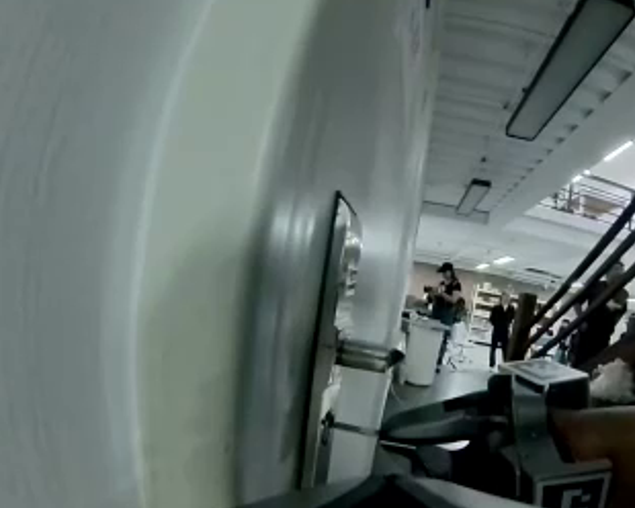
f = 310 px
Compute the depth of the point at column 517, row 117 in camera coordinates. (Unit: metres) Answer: 1.622 metres
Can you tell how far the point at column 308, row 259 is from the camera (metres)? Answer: 0.202 metres
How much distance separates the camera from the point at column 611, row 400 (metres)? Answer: 1.032 metres
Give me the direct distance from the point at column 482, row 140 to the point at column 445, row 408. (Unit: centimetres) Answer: 295.2 centimetres
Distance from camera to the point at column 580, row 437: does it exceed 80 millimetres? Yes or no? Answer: yes
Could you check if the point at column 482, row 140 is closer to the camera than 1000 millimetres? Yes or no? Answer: no
